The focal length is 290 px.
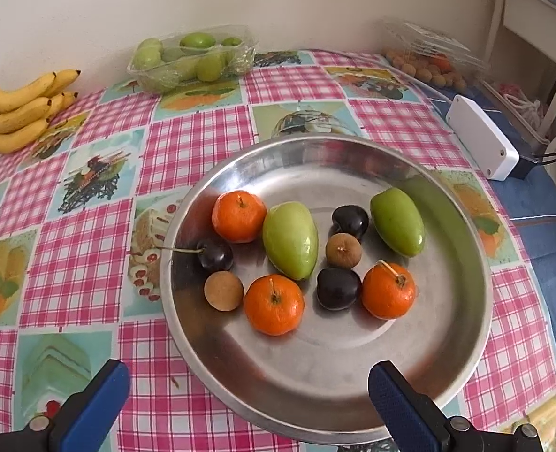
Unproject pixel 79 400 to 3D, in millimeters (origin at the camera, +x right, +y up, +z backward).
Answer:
(-60, -50, -59)

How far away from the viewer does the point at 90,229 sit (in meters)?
0.234

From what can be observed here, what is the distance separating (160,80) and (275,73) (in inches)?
6.54

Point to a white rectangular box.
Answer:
(483, 144)

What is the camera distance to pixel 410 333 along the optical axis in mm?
177

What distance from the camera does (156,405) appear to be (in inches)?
5.84

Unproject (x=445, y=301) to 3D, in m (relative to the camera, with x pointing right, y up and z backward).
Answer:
(0.128, -0.050, -0.187)

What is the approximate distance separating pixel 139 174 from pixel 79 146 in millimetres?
143

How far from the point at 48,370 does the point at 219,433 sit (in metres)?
0.151

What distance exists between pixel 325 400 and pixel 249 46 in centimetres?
41.4

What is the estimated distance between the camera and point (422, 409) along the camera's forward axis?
66 millimetres

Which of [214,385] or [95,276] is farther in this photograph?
[95,276]

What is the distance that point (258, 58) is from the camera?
433 mm

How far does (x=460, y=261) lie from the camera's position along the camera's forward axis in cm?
19.2

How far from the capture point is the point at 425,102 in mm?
353

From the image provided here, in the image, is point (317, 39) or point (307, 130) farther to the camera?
point (317, 39)

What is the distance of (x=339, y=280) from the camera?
0.176 meters

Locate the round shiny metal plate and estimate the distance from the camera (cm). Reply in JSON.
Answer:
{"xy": [335, 407], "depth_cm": 14.6}

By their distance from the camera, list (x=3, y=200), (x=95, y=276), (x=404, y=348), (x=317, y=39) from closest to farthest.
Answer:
(x=404, y=348), (x=95, y=276), (x=3, y=200), (x=317, y=39)
